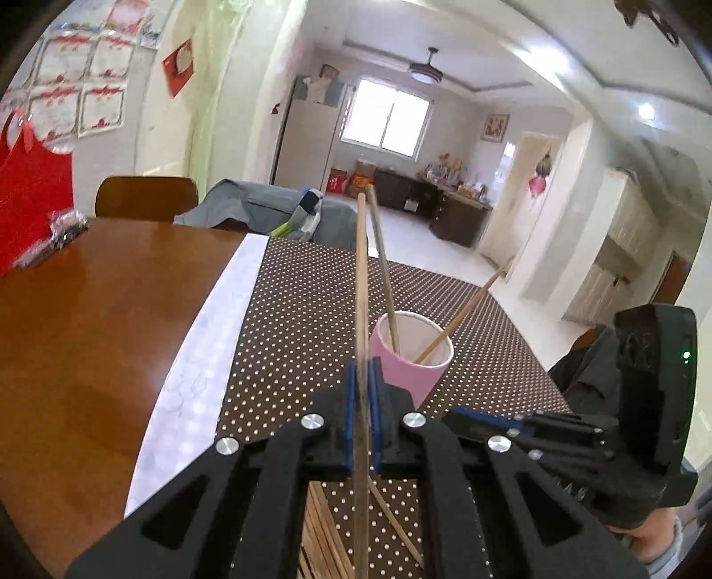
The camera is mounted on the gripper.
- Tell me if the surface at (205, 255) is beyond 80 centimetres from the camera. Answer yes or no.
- No
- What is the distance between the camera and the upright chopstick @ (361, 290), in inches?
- Estimated at 5.3 inches.
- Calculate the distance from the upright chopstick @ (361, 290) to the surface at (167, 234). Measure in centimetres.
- roughly 56.5 centimetres
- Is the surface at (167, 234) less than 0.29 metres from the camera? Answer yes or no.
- No
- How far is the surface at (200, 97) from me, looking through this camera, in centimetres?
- Close to 135.3 centimetres.
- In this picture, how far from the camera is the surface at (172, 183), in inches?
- Estimated at 24.9 inches.
